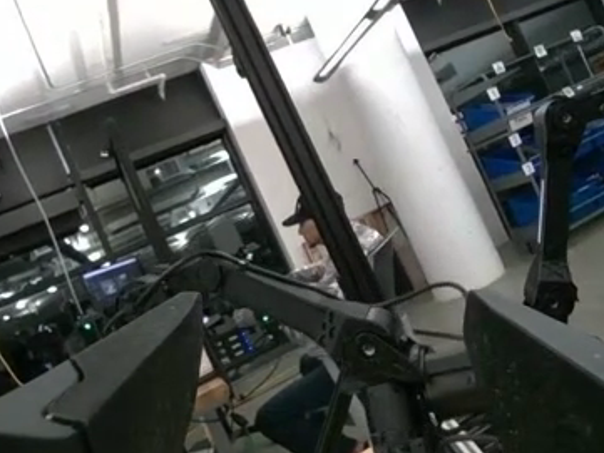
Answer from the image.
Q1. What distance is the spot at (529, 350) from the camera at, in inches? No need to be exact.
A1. 3 in

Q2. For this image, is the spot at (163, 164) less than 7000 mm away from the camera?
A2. yes

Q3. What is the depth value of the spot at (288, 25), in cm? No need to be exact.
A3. 491 cm

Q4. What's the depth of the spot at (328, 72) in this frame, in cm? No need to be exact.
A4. 486 cm

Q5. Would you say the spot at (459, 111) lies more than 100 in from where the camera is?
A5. yes

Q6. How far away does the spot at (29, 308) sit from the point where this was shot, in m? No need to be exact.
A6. 4.37 m

